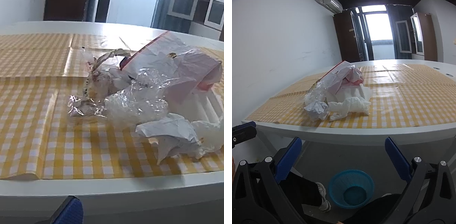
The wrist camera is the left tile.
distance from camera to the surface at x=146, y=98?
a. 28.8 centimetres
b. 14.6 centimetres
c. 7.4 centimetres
a.
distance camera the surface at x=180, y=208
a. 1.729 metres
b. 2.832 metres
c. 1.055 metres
c.
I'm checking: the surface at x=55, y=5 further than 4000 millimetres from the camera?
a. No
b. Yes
a.
